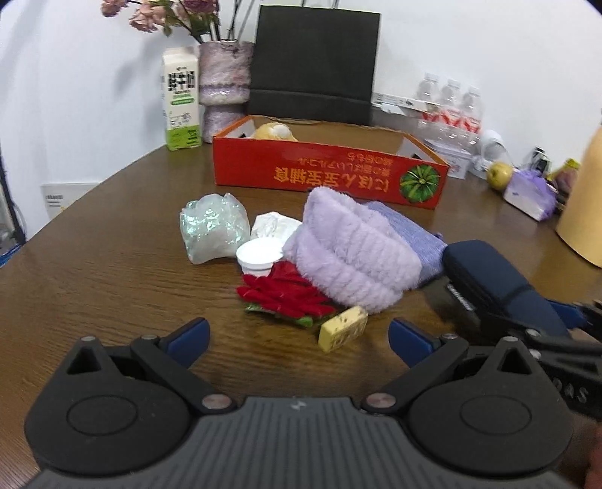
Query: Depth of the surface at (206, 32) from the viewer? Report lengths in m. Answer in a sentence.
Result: Its depth is about 0.436 m.
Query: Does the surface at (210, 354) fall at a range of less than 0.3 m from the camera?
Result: yes
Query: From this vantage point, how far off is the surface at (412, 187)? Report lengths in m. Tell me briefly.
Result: Roughly 0.362 m.
